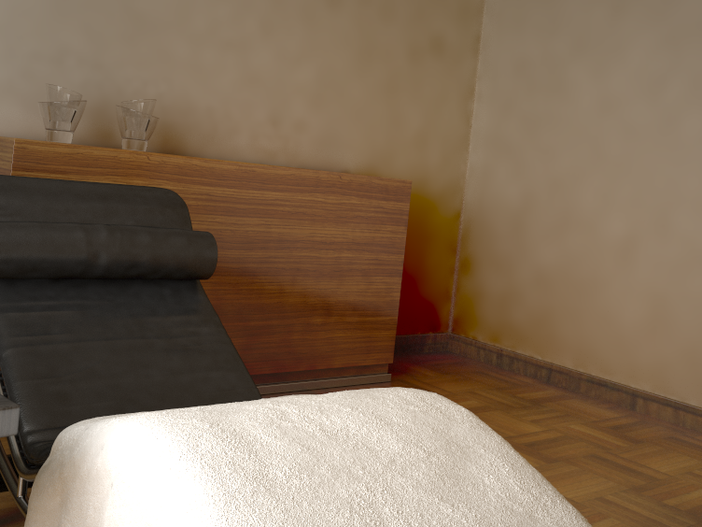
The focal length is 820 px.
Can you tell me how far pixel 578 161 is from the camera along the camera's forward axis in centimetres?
386

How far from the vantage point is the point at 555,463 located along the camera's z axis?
282 centimetres

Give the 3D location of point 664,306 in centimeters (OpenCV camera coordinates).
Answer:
(134, 19, 352)

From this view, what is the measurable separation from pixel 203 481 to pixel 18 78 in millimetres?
2324

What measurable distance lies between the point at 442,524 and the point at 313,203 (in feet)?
7.34

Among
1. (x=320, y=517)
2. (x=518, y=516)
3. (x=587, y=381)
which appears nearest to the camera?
(x=320, y=517)

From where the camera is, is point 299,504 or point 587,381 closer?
point 299,504

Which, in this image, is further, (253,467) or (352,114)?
(352,114)

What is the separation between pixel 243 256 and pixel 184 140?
2.00 feet

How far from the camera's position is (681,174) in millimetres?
3444

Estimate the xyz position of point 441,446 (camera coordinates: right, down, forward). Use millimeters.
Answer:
(143, 288, 1334)

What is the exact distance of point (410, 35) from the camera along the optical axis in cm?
405

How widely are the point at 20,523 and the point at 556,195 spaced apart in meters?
2.79

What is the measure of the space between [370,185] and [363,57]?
30.9 inches

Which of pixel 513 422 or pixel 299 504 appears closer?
pixel 299 504

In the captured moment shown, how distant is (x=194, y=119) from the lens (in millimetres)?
3407

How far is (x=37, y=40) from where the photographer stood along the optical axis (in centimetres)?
298

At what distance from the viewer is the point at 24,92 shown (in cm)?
299

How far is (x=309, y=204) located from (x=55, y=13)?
3.87ft

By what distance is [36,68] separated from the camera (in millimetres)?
2996

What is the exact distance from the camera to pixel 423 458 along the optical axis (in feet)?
4.23

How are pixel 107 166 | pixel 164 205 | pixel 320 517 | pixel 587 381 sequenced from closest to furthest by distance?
pixel 320 517
pixel 164 205
pixel 107 166
pixel 587 381

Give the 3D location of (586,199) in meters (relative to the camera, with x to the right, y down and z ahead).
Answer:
(1.11, -0.30, 3.82)
